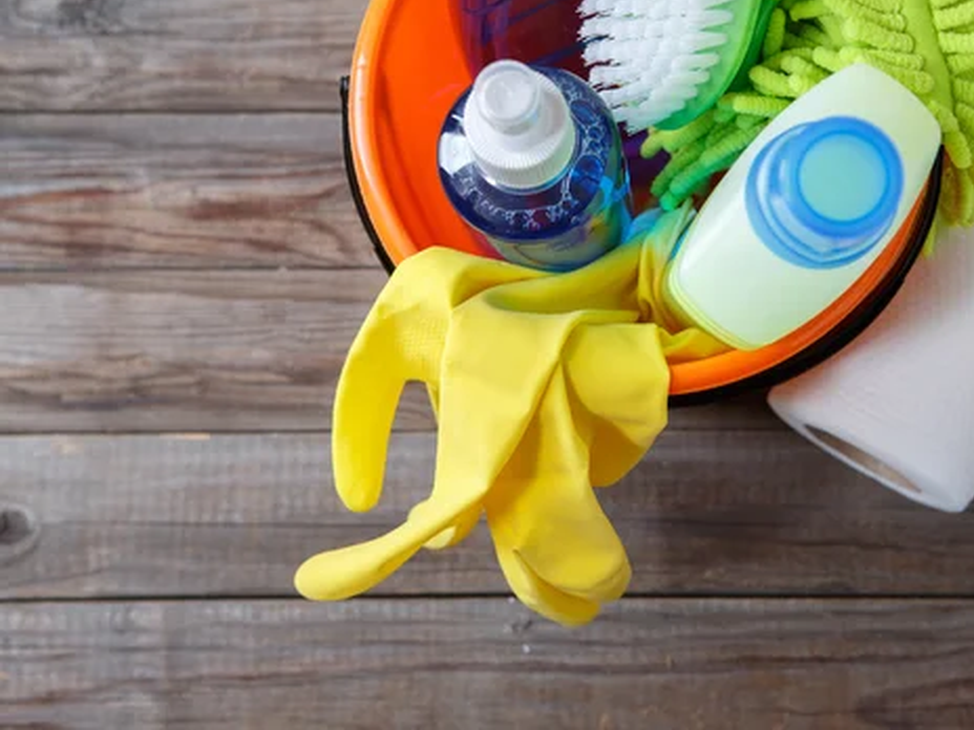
A gripper closing on the blue bottle cap near column 826, row 191 needs an opening of about 2.4 inches.
The width across the purple detergent bottle near column 536, row 166 works out to 2.9 inches.
The breadth of the white pump nozzle is about 1.6 inches.
Of the purple detergent bottle near column 536, row 166 and the orange plastic bucket, the more remote from the camera is the orange plastic bucket.
The blue bottle cap near column 826, row 191 sits 26.6 inches from the camera.
